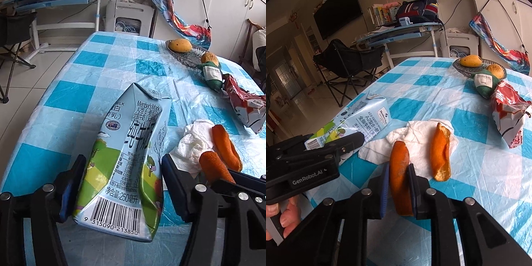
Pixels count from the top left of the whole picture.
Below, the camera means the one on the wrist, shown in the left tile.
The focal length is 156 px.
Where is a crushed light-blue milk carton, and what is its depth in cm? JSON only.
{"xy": [129, 154], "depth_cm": 9.8}
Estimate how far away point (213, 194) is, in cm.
6.6
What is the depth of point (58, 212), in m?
0.06
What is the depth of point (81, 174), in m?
0.09
